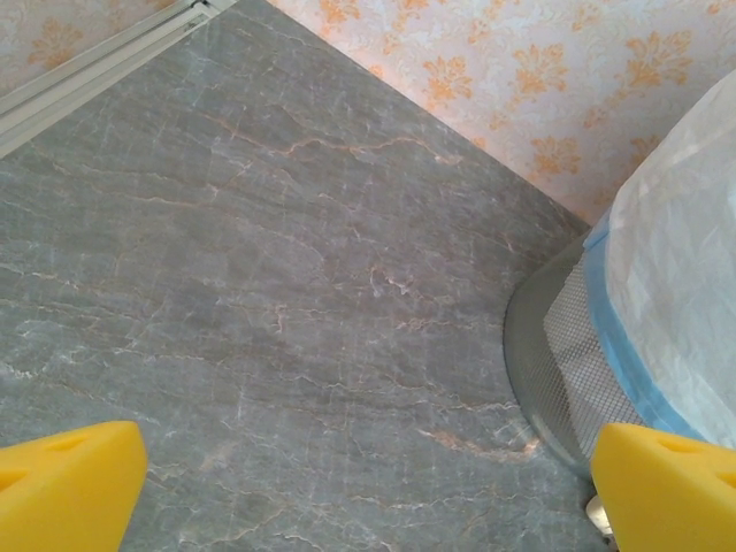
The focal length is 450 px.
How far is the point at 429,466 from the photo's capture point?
326 mm

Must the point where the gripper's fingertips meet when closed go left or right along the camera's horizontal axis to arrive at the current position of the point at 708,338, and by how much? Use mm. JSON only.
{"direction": "right", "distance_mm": 171}

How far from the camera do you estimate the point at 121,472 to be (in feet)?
0.284

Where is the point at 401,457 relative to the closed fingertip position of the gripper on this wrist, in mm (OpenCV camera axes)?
(27, 94, 229)

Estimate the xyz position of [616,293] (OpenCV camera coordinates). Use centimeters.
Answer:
(15.5, 1.0, 27.4)

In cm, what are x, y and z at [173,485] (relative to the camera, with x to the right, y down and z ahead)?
(-11.3, 12.4, 26.7)

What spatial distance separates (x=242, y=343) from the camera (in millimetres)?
318

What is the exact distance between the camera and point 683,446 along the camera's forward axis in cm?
7.9

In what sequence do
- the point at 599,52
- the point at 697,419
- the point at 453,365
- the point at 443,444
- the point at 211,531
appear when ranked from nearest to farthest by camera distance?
the point at 697,419 → the point at 211,531 → the point at 443,444 → the point at 453,365 → the point at 599,52

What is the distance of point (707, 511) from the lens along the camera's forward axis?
65 millimetres

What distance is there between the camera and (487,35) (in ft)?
1.402

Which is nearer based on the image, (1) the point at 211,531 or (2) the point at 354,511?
(1) the point at 211,531

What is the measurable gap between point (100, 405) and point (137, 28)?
15.19 inches

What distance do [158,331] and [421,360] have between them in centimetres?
19.6

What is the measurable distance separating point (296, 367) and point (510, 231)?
265 mm

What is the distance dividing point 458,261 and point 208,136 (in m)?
0.246

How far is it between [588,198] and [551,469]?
29.7 cm

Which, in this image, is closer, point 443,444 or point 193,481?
point 193,481

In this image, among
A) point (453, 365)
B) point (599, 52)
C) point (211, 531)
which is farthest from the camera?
point (599, 52)

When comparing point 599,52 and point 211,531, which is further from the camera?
point 599,52

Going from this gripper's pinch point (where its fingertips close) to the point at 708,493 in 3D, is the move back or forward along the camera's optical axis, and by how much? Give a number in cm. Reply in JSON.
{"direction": "back", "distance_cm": 2.9}

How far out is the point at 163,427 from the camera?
278 mm

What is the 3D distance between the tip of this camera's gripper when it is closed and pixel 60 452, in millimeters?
56

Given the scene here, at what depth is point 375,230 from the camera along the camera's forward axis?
401mm

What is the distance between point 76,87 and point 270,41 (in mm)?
188

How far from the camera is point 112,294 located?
301 millimetres

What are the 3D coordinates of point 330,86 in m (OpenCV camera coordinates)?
(-0.032, -0.195, 0.461)
